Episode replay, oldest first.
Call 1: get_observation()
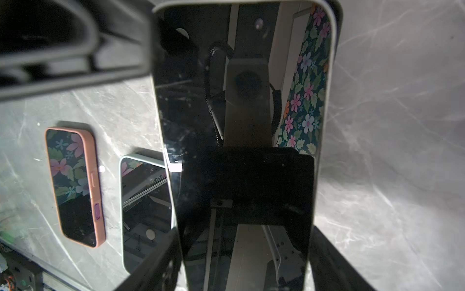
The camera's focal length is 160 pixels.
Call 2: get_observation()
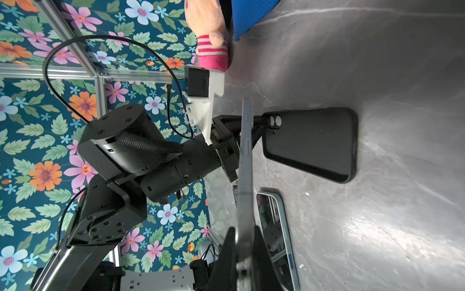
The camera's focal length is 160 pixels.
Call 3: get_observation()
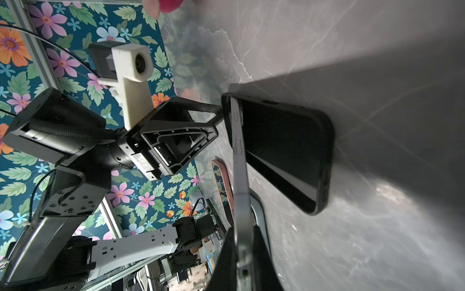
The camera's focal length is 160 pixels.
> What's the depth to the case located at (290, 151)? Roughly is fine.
about 124 mm
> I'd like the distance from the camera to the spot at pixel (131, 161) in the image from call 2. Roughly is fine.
about 185 mm
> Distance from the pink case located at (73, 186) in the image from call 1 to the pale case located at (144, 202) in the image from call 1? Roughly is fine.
about 114 mm
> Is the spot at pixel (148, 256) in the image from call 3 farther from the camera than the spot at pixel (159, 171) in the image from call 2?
yes
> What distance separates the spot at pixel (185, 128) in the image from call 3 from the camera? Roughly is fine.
about 188 mm
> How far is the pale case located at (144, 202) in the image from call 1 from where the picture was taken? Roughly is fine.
about 191 mm
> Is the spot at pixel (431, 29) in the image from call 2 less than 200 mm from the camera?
yes
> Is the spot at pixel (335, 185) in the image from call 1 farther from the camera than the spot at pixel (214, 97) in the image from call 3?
no
